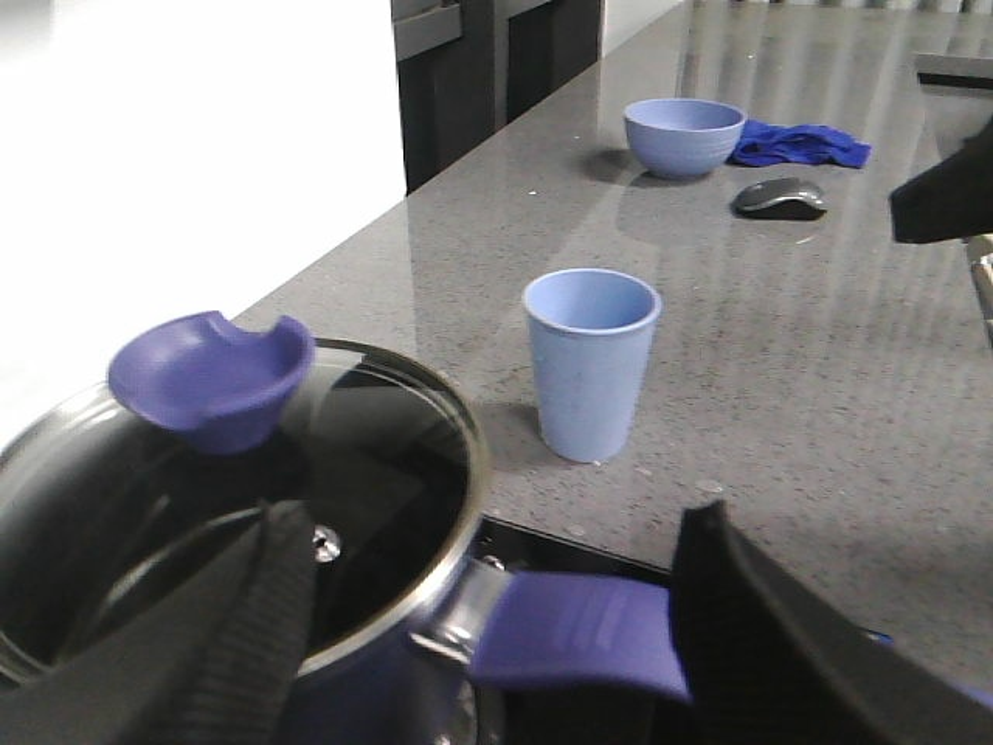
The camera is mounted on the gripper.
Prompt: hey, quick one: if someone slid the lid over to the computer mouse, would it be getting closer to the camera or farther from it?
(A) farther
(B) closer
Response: A

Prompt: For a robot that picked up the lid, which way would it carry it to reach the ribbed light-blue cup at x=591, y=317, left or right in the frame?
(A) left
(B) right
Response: B

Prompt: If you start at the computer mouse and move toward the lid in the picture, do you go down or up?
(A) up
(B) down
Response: B

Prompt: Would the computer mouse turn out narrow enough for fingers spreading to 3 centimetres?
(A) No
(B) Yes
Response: A

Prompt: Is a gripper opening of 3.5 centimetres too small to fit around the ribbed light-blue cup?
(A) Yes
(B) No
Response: A

